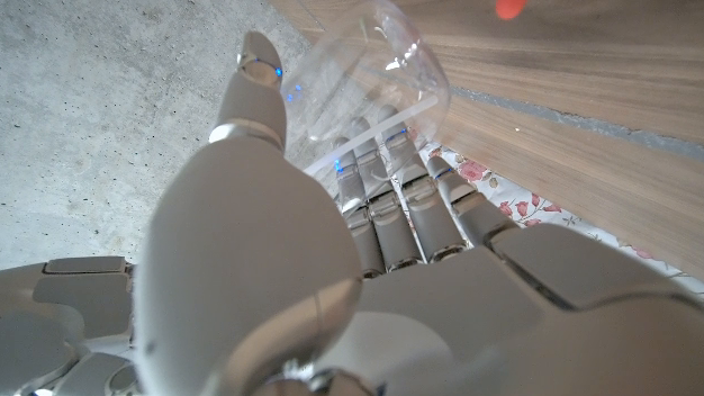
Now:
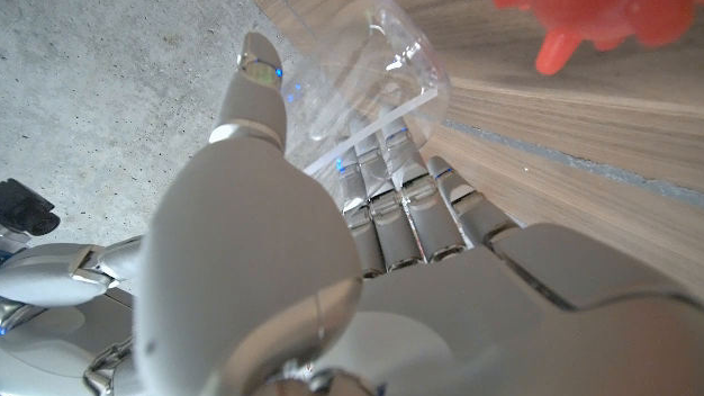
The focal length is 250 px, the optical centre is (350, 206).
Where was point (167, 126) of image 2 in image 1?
[157, 108]
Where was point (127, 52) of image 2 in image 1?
[107, 30]
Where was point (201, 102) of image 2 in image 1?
[189, 80]
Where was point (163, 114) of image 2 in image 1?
[152, 95]
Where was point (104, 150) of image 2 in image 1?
[97, 135]
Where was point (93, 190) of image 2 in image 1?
[92, 177]
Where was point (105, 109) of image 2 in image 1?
[92, 93]
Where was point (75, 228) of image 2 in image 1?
[80, 215]
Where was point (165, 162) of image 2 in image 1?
[160, 145]
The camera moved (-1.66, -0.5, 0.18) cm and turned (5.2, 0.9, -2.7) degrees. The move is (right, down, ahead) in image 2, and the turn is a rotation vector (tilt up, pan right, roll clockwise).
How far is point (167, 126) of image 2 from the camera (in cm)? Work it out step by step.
In image 1: (157, 108)
Lens distortion: small, but non-square pixels can throw off triangulation
Estimated depth: about 62.5 cm
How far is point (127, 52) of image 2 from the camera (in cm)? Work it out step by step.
In image 1: (107, 30)
Lens distortion: small, but non-square pixels can throw off triangulation
Estimated depth: about 54.0 cm
